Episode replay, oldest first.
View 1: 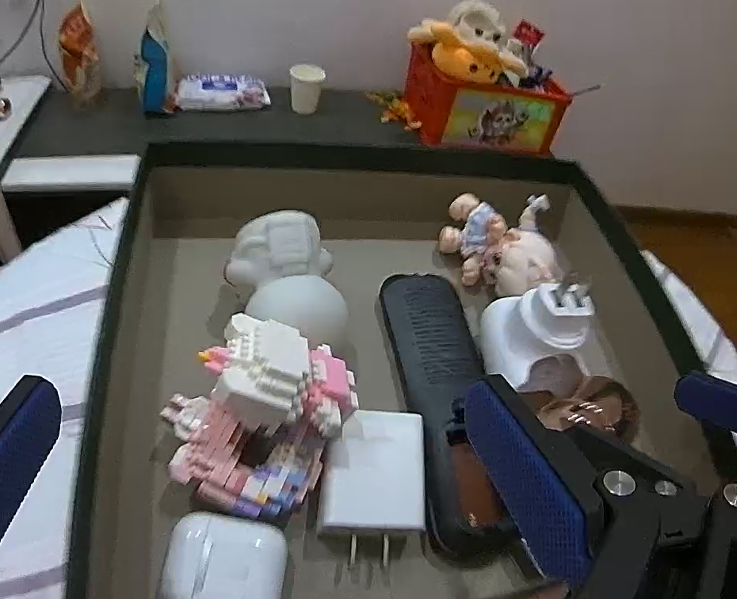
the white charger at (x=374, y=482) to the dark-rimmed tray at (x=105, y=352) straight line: 11.3 centimeters
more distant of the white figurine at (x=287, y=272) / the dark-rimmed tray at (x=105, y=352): The white figurine
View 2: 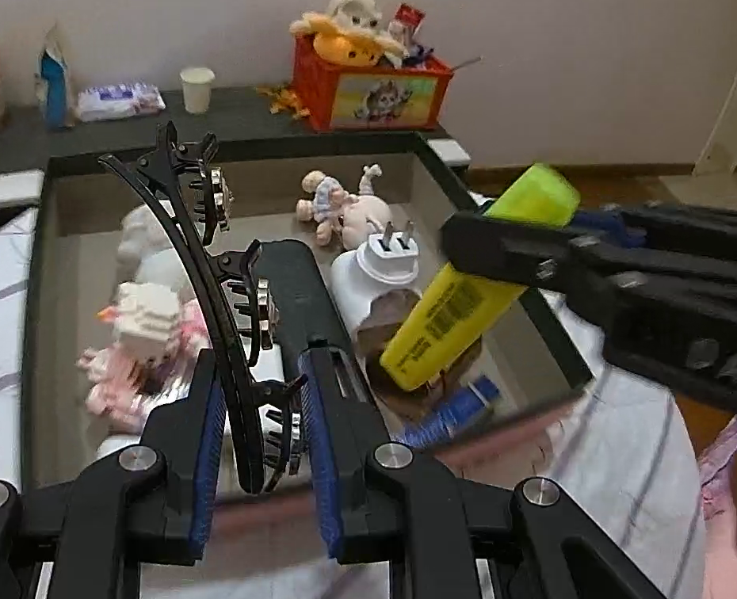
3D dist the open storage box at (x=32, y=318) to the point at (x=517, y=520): 22.8 centimeters
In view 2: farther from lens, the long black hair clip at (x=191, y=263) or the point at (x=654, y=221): The point at (x=654, y=221)
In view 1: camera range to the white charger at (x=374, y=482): 18.1 centimeters
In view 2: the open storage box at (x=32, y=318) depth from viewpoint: 19.9 centimeters
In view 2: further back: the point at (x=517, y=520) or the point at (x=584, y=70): The point at (x=584, y=70)
